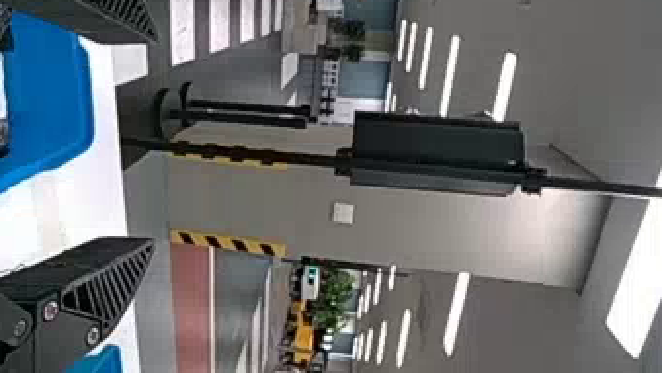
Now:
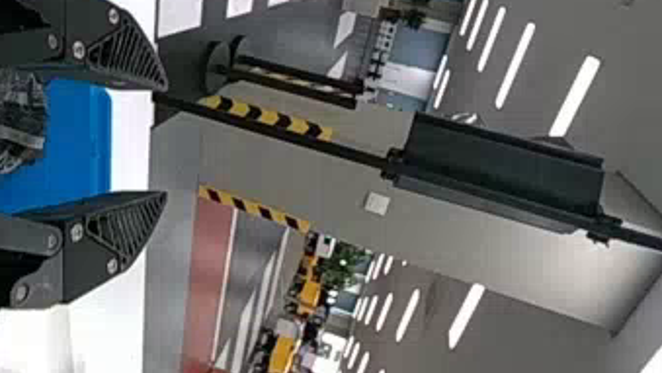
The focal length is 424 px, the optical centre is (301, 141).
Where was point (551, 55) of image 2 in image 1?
[477, 60]
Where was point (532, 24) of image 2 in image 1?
[456, 37]
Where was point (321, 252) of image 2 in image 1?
[307, 295]
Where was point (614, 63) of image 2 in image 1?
[528, 55]
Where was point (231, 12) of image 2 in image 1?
[176, 61]
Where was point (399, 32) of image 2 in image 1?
[342, 67]
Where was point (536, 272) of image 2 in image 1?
[499, 247]
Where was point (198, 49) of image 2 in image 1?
[150, 96]
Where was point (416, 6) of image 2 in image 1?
[353, 41]
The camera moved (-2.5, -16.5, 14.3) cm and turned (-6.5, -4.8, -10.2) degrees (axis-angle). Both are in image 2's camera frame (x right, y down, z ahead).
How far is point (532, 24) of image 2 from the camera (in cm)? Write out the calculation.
Same point in image 1: (456, 37)
Lens distortion: small
Without the rotation = (456, 37) rotated by (6.5, 4.8, 10.2) degrees = (525, 15)
Disparity in y = 15 - 24 = -9 px, too small to triangulate
Estimated depth: about 579.5 cm
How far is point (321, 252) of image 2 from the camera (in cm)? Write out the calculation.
Same point in image 1: (307, 295)
Lens distortion: small
Without the rotation = (307, 295) rotated by (6.5, 4.8, 10.2) degrees = (319, 245)
Disparity in y = 245 - 252 = -7 px, too small to triangulate
Estimated depth: about 1012.7 cm
